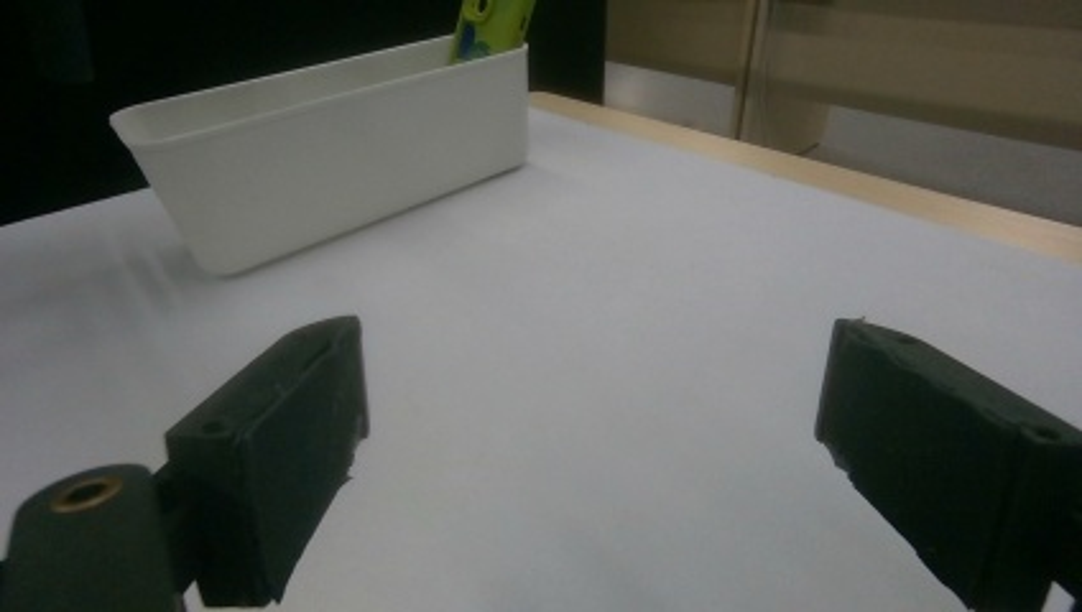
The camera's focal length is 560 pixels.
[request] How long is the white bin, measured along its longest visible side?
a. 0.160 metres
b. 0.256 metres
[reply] b. 0.256 metres
